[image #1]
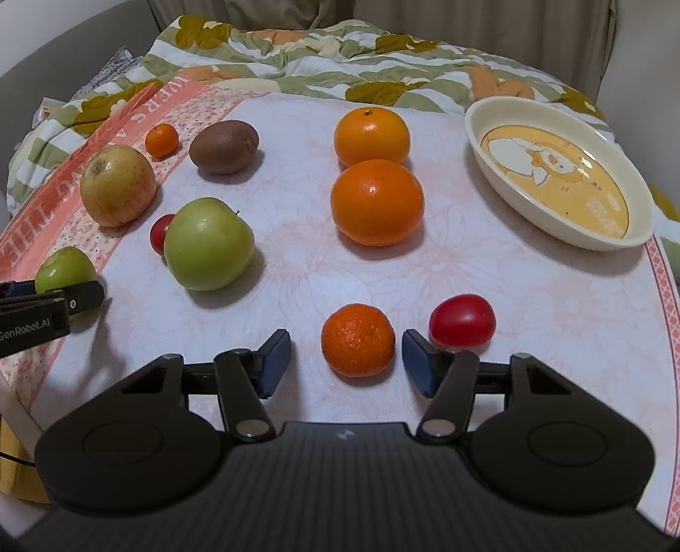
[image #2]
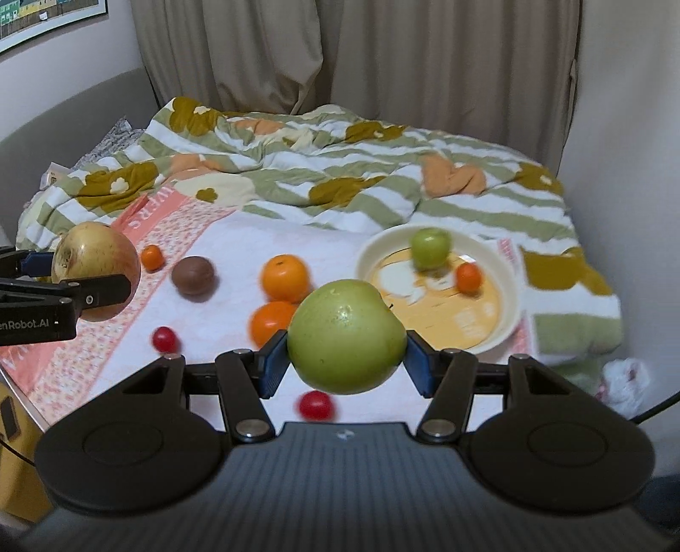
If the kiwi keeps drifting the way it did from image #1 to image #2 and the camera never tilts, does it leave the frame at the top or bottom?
Bottom
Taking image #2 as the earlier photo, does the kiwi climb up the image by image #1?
Yes
